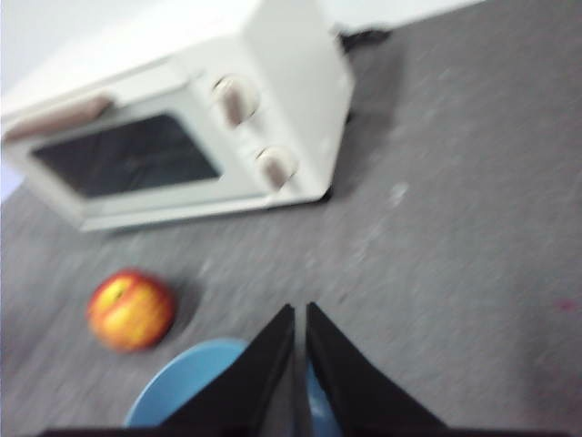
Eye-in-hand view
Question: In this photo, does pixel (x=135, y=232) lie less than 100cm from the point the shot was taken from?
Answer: yes

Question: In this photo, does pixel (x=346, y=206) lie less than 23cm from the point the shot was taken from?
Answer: no

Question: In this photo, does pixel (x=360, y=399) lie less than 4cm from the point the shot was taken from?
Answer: no

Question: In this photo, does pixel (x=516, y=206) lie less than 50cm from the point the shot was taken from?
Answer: yes

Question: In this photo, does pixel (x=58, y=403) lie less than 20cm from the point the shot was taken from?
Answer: no

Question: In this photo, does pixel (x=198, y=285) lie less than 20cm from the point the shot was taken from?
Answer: no

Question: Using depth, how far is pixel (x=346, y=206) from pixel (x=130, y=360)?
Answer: approx. 25.9cm

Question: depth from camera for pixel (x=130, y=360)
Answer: approx. 39.6cm

